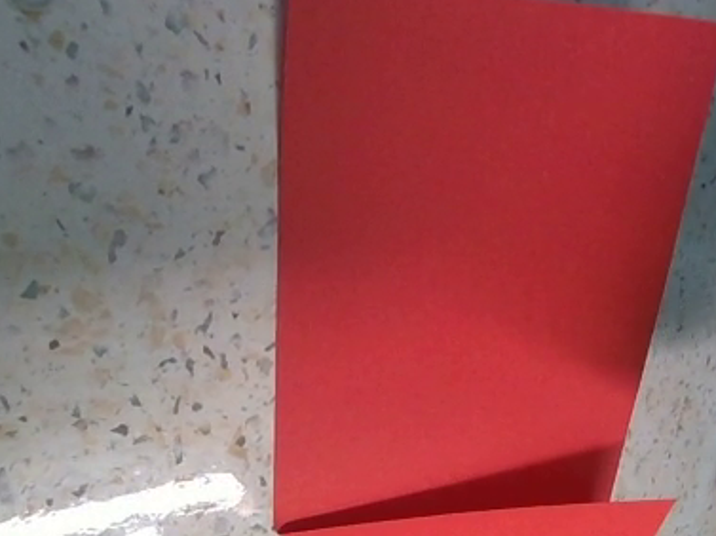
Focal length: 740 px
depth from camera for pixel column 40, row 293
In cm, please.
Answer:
~10.2 centimetres.
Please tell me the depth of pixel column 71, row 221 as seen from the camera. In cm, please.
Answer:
~10.4 centimetres.
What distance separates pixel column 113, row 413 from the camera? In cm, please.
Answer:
~11.2 centimetres.
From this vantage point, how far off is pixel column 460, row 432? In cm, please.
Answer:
~16.1 centimetres.
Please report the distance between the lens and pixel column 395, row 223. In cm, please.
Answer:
~14.0 centimetres.
